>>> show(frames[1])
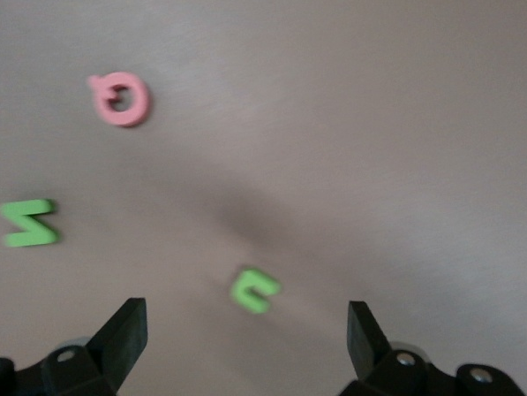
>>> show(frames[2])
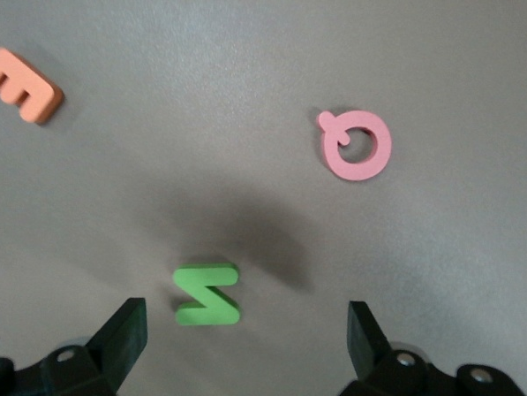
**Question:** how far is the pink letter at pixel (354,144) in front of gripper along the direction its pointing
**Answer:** 12 millimeters

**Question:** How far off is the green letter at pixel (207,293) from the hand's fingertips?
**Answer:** 23 millimeters

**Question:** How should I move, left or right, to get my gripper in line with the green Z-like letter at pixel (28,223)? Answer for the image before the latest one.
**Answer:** Left

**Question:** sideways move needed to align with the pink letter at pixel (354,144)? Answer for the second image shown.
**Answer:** 52 millimeters to the right

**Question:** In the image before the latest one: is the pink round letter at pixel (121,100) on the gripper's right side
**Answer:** No

